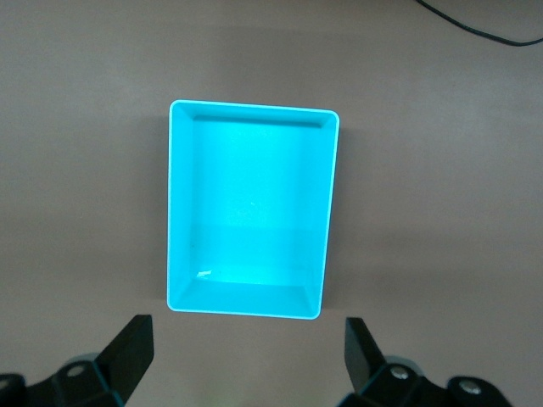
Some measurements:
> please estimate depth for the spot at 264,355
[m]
It's roughly 0.631 m from the lens.
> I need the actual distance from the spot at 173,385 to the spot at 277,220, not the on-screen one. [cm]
Roughly 39.2 cm in a straight line.
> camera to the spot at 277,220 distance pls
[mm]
583 mm.
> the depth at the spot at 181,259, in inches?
The spot at 181,259 sits about 20.9 in away.
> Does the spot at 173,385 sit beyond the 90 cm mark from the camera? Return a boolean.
false
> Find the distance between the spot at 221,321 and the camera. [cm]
Looks like 62.0 cm.
